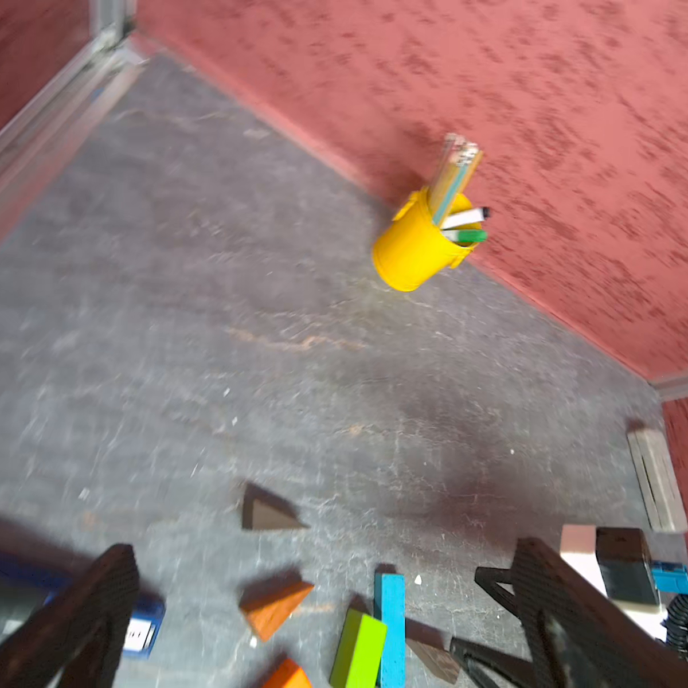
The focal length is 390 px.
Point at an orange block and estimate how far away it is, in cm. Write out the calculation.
Location: (266, 612)
Edges: (250, 624), (304, 597)
Size in the image = sqrt((304 - 250)^2 + (624 - 597)^2) = 60 px
True size: about 4.9 cm
Distance = focal length * true size / size in the image = 390 * 4.9 / 60 = 31.9 cm
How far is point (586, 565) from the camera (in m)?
0.24
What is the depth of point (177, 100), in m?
0.49
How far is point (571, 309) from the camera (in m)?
0.75
